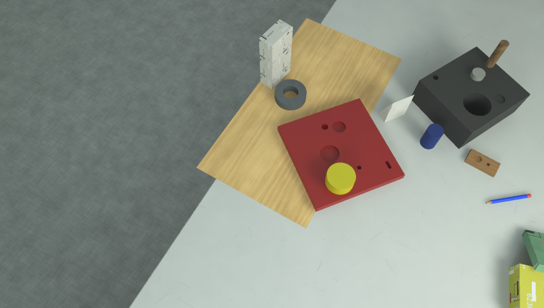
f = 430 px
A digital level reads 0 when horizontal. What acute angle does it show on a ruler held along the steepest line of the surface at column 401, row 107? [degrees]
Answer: 90°
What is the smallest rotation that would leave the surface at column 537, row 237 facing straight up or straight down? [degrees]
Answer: 28°
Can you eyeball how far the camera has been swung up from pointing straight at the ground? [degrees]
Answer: 27°
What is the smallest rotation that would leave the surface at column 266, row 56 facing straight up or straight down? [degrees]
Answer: 90°
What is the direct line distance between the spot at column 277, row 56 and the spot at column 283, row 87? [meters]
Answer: 0.08 m
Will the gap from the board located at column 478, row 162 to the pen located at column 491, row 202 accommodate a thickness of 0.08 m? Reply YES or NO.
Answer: NO
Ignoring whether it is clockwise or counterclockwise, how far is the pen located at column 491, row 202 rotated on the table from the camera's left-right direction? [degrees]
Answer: 10°
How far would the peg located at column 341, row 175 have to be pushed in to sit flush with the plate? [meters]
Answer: 0.03 m
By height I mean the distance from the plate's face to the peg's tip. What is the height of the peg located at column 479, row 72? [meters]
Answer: 0.01 m
